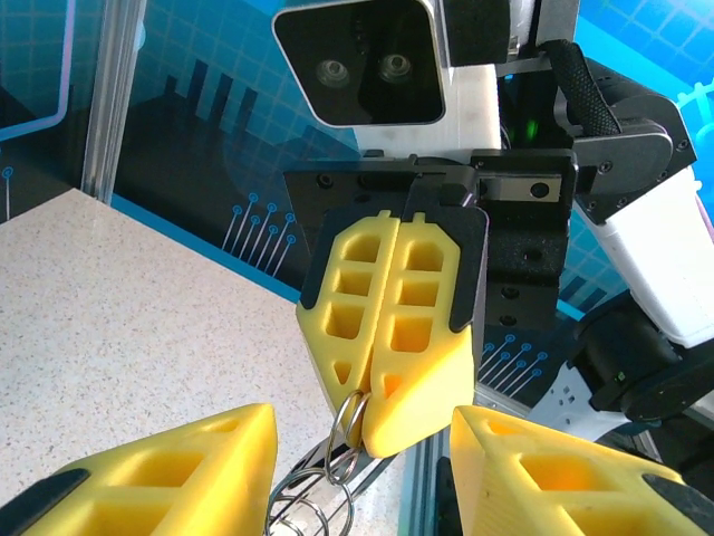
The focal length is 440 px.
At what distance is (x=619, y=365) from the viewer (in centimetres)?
37.5

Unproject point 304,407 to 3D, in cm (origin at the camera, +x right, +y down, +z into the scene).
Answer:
(-7.9, 20.8, 64.6)

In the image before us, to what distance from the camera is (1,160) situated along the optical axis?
0.59m

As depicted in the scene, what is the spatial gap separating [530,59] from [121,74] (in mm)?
692

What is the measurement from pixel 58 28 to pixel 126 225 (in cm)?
30.9

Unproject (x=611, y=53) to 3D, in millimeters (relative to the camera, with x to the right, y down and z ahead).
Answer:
(328, -275, 552)

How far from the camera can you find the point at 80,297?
61.1 cm

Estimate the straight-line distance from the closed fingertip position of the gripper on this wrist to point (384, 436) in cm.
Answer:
1.7

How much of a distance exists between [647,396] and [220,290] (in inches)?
24.25

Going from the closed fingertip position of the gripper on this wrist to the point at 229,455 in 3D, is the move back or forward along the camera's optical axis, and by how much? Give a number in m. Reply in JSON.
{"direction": "back", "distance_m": 0.025}

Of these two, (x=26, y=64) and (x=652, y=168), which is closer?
(x=652, y=168)

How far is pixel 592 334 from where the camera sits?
405mm

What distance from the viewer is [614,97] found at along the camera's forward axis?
0.20m

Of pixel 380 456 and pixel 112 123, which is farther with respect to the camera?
pixel 112 123

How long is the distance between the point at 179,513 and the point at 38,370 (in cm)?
58.8

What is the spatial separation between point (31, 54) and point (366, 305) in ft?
2.16

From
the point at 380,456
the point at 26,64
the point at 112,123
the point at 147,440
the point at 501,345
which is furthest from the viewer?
the point at 501,345

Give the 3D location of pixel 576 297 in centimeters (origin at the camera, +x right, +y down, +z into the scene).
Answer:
(37.9, 5.2, 74.7)

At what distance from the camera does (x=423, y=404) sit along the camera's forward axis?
111 mm

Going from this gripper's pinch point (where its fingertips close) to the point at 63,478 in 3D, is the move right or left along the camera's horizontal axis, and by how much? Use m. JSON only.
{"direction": "left", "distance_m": 0.044}

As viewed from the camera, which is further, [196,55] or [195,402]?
[196,55]

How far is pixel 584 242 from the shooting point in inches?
27.31

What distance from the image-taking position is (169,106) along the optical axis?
70.8 cm

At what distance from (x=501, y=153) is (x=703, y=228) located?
215mm

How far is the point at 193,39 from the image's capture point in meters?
0.65

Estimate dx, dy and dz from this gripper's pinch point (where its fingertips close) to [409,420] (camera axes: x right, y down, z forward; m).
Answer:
(0.012, 0.005, 0.018)

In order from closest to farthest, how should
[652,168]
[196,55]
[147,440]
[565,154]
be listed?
[147,440] < [565,154] < [652,168] < [196,55]
